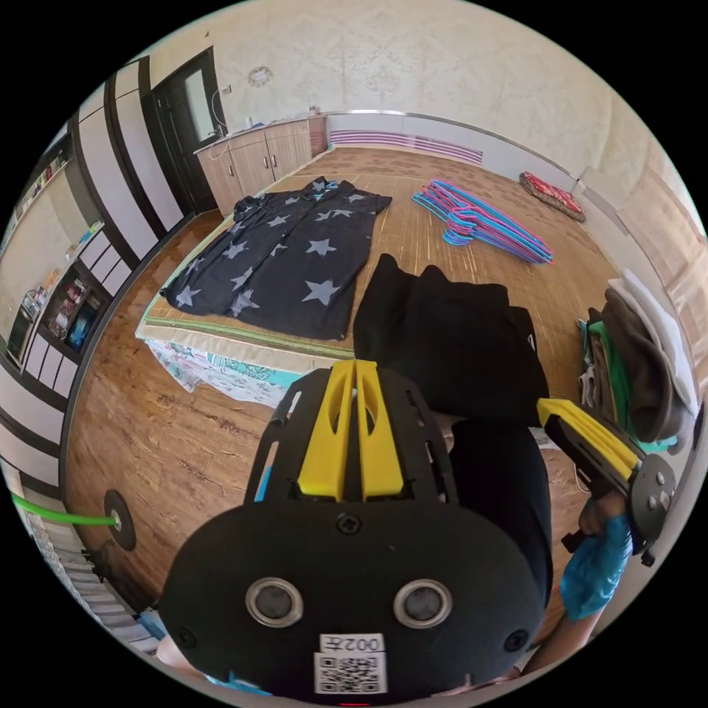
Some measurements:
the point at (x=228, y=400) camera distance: 750 mm
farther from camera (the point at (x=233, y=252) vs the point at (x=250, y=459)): the point at (x=250, y=459)
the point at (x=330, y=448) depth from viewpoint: 73 mm
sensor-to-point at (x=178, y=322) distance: 319 mm
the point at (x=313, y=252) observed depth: 388 mm
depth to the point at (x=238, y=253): 409 mm
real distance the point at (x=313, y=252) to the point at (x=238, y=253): 196 mm
